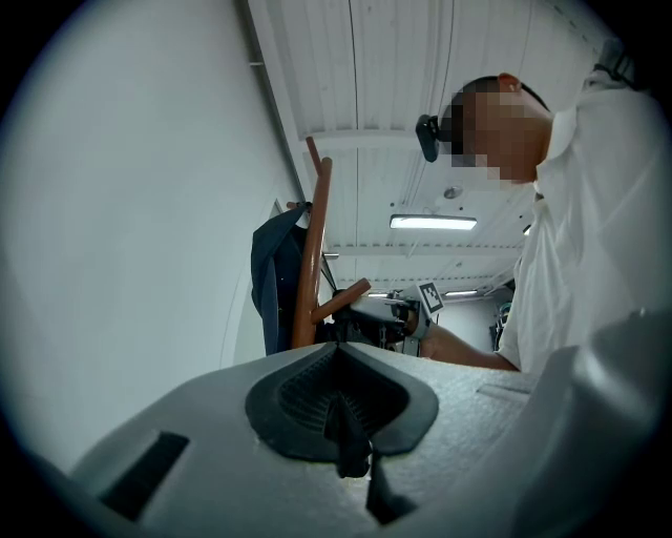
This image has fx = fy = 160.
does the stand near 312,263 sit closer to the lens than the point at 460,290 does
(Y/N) Y
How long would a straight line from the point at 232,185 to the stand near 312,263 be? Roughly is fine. 32 inches
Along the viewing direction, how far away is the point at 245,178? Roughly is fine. 31 inches
